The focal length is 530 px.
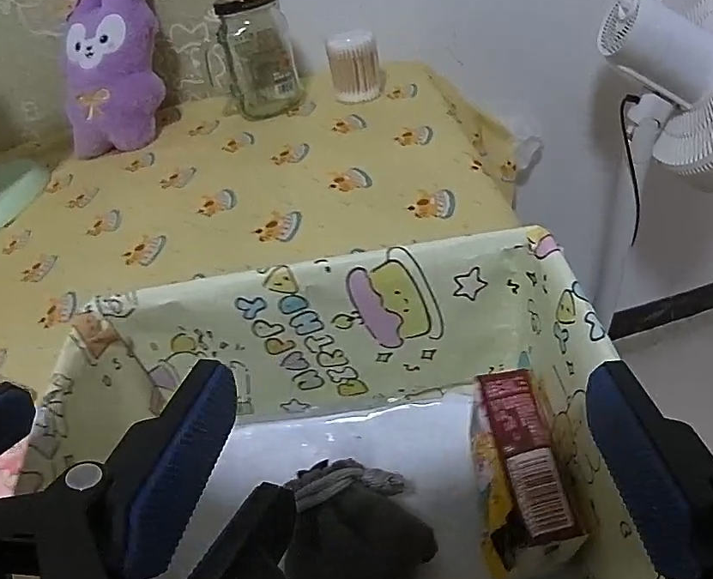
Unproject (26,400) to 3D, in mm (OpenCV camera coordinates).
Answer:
(-106, 38, 143)

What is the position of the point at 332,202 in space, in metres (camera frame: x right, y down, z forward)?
(-0.019, -0.068, 0.412)

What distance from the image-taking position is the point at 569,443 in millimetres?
168

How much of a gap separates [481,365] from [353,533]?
0.095 m

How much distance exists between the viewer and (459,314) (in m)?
0.211

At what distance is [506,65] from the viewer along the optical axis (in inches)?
26.37

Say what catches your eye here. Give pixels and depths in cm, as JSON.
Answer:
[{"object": "paper-lined box", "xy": [329, 324], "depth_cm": 21.3}, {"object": "dark grey drawstring pouch", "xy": [354, 530], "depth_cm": 17.9}]

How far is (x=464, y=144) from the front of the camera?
0.451 meters

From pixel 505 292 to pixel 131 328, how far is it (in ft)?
0.510

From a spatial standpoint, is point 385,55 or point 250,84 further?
point 385,55

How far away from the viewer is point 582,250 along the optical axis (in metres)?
0.916

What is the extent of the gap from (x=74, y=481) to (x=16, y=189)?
59.2cm

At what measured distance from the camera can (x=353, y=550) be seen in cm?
17.5

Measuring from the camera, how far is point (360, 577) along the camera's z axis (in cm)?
17.2

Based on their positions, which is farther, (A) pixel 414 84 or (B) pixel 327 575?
(A) pixel 414 84

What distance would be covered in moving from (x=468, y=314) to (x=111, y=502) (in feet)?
0.537

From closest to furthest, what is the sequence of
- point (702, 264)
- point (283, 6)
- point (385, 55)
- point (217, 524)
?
point (217, 524)
point (283, 6)
point (385, 55)
point (702, 264)

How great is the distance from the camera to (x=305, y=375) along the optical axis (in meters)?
0.227
